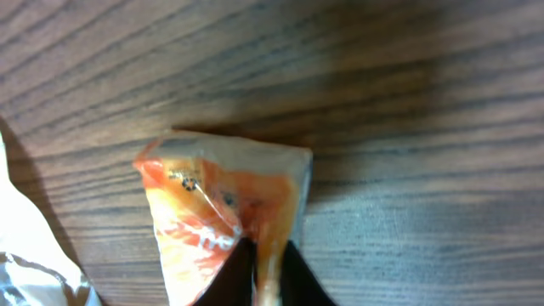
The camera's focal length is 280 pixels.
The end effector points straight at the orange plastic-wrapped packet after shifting 1.4 centimetres to the left and 2.5 centimetres up.
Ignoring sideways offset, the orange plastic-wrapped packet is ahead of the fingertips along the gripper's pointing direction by 0.5 centimetres.
